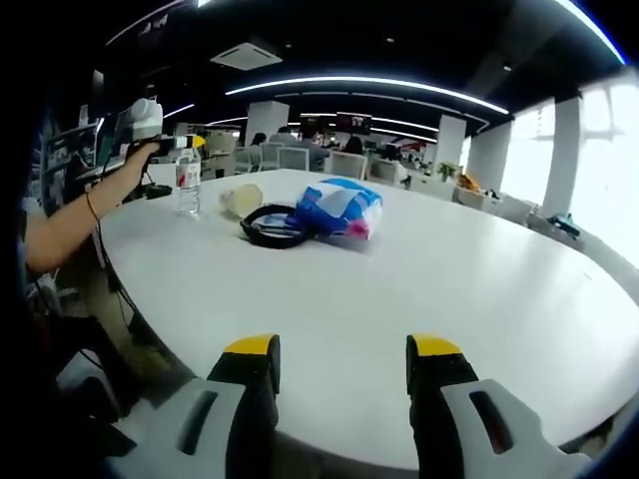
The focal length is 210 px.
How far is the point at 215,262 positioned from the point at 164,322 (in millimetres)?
118

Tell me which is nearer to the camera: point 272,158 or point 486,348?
point 486,348

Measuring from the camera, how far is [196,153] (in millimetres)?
342

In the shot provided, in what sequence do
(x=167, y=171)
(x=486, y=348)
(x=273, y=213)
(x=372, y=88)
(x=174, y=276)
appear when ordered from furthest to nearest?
(x=372, y=88) > (x=167, y=171) > (x=273, y=213) > (x=174, y=276) > (x=486, y=348)

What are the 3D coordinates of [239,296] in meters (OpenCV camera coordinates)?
(-0.102, 0.055, 0.201)

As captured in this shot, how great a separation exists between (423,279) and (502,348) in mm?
152

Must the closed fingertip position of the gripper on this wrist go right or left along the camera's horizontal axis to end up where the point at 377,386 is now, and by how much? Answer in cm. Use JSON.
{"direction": "right", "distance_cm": 2.1}

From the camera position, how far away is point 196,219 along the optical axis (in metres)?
0.371

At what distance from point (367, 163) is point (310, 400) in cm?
304.8

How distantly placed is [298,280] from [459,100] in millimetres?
5464

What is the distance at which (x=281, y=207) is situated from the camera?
0.400 meters

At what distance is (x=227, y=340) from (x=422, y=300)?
0.713 ft

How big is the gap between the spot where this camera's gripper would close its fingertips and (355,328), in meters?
0.063

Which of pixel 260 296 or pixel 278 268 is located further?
pixel 278 268

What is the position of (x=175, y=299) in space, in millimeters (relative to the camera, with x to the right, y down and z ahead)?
(-171, 59, 171)

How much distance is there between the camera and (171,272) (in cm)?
20.7

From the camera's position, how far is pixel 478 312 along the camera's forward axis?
0.712 feet

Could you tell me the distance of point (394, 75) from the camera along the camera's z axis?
3.136 meters

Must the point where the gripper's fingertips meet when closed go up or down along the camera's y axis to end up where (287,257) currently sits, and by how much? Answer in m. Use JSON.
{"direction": "up", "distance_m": 0.036}

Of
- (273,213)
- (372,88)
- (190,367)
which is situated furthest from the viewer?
(372,88)

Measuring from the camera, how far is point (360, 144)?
277.1 centimetres

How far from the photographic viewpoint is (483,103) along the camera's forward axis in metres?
2.980

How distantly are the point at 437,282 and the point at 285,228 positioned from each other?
10.33 inches

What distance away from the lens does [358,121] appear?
11.845 ft

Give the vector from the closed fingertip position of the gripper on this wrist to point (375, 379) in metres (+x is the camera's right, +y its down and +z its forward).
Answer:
(0.020, 0.049, 0.009)

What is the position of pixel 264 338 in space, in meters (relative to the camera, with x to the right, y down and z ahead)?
(-0.037, 0.049, 0.097)
